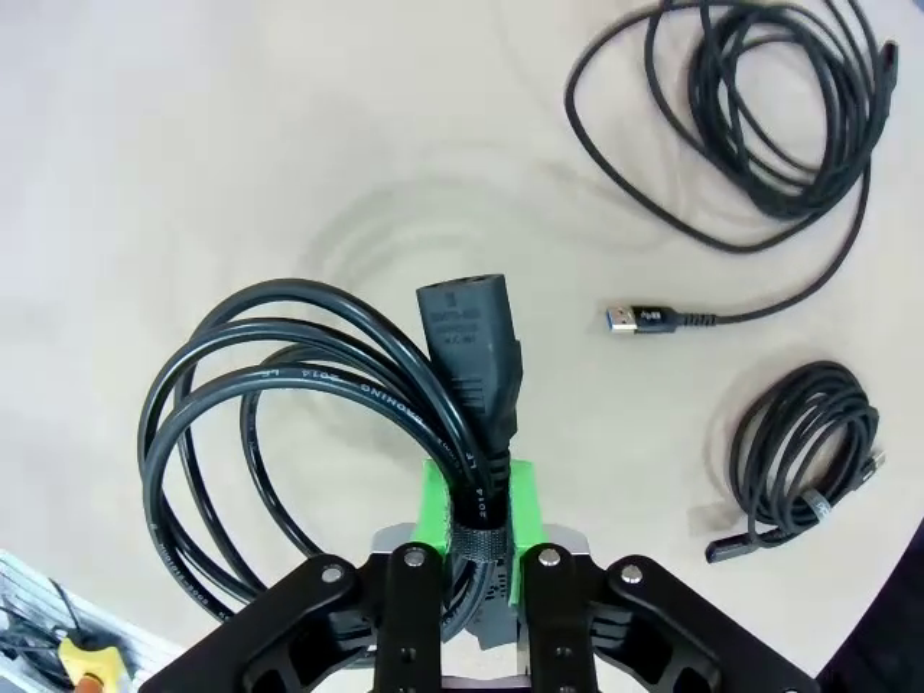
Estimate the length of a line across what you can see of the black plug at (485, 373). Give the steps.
Actual span ≈ 1.9 cm
Opposite edges: (446, 383), (522, 365)
Apparent span = √((522 - 446)² + (383 - 365)²) = 78 px
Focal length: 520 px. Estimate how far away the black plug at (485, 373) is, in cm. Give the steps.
Depth = focal length · actual span / apparent span = 520 · 1.9 / 78 = 12.7 cm
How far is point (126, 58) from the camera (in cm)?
20.0
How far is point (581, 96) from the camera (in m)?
0.216
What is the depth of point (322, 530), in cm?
27.0
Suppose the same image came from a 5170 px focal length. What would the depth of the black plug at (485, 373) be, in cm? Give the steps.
Depth = focal length · actual span / apparent span = 5170 · 1.9 / 78 = 125.9 cm
